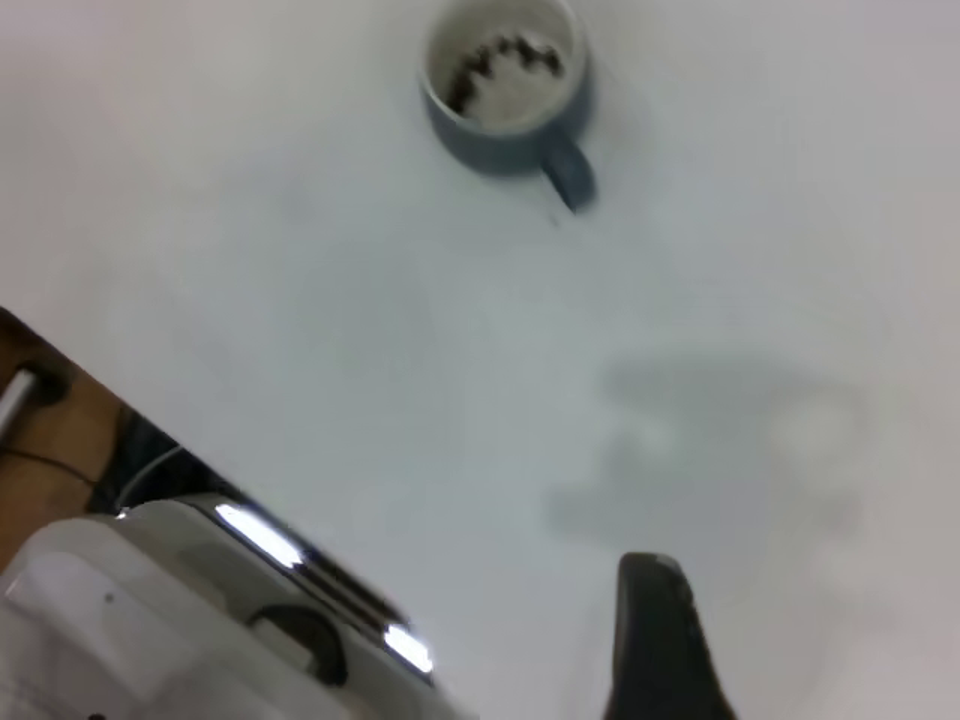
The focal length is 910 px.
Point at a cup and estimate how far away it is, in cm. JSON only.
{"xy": [504, 83], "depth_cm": 52.5}
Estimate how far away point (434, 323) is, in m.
0.538
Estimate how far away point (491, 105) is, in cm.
52.7
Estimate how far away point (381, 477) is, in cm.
54.2
